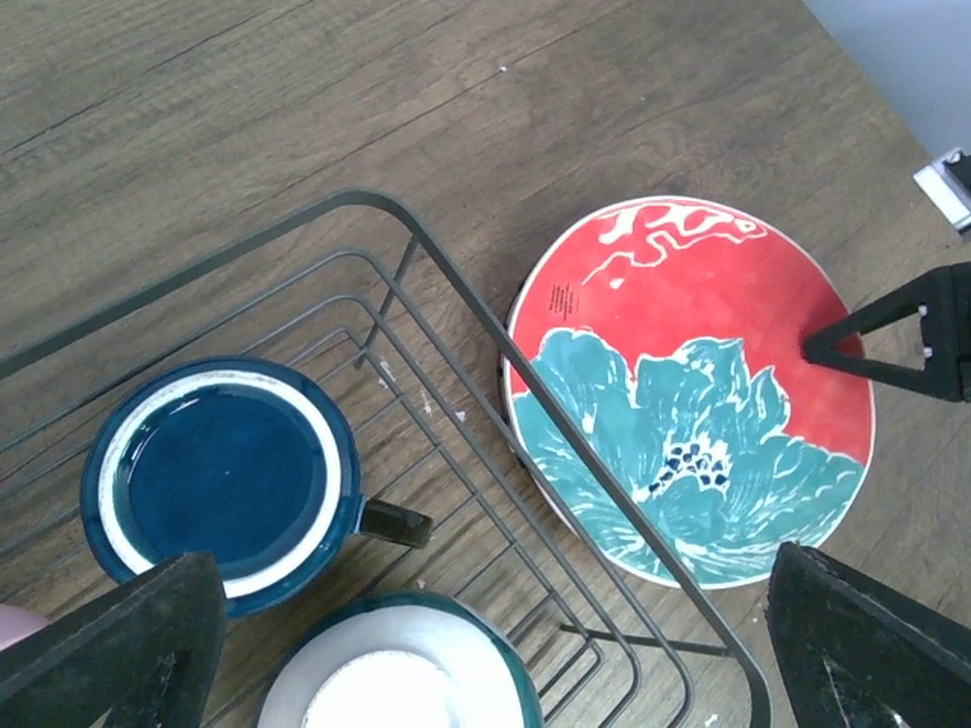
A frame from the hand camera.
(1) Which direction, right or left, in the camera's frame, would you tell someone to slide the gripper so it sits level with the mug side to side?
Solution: Left.
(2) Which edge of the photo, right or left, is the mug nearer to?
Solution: Left.
